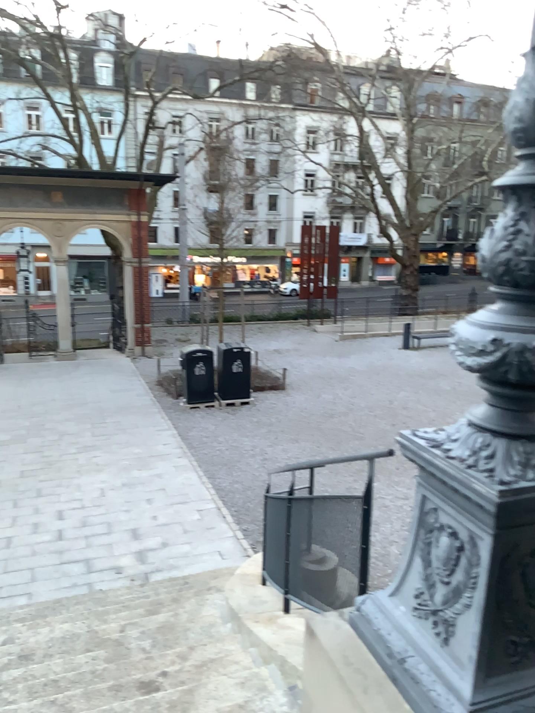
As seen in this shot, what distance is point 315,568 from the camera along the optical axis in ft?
10.5

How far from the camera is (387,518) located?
3.43 metres

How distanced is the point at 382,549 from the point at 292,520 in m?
0.82

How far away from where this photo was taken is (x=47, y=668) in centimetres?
334

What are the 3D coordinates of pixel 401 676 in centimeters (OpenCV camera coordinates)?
(41, 101, 181)

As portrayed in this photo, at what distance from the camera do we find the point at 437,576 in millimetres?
1815

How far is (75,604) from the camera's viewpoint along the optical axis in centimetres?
495

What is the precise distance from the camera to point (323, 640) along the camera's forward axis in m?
2.08

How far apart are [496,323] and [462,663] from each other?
3.12 feet

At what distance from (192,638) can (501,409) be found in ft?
9.20

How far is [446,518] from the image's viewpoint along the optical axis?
5.77 feet

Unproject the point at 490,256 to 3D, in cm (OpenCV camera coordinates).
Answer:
(61, -25, 159)

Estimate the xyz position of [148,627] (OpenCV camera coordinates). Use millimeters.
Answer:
(-819, 1919, 4059)

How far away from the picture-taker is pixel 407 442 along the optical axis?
6.25ft

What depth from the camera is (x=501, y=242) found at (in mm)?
1590
